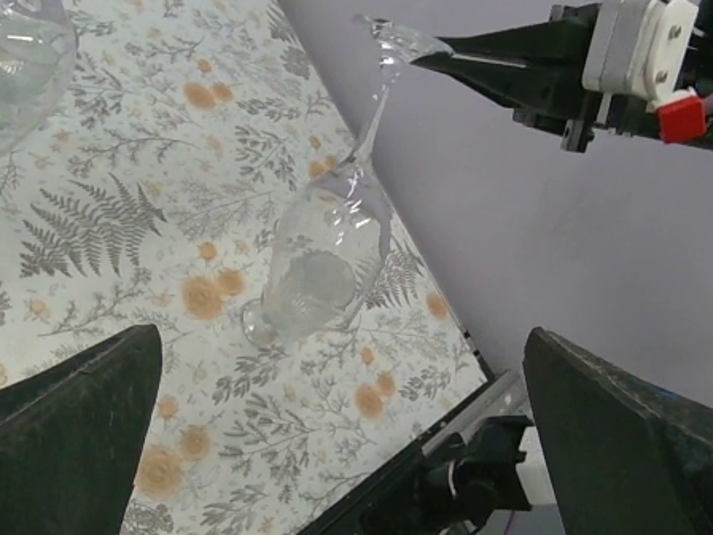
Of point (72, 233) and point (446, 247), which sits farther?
point (446, 247)

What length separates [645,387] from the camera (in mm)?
104

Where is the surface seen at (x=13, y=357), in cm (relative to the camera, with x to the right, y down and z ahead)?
(-25.8, 6.8, 46.4)

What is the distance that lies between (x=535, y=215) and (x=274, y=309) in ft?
1.338

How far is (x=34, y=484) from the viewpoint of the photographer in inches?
3.51

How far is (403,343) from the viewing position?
0.777 meters

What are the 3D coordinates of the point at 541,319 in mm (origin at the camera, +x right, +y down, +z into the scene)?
(253, 71, 856)

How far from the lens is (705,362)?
2.435 ft

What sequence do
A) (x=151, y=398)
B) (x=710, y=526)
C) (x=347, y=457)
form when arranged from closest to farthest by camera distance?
(x=710, y=526), (x=151, y=398), (x=347, y=457)

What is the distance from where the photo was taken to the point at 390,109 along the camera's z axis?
0.916 m

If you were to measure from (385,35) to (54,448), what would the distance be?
0.346 metres

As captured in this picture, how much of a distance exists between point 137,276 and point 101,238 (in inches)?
1.85

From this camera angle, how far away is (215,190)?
0.681 m

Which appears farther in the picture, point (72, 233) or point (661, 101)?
point (72, 233)

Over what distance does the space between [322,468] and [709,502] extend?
0.566m

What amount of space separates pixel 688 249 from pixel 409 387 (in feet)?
1.188

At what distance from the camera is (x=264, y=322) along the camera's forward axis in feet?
2.059

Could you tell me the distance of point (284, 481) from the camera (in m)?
0.575

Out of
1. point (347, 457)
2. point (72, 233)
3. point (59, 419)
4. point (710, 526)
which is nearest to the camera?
point (710, 526)

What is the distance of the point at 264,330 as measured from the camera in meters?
0.630

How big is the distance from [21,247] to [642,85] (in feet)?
1.534

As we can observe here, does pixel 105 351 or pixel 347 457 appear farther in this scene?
pixel 347 457

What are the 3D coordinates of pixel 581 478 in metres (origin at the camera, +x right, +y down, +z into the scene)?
(0.041, 0.038, 0.114)
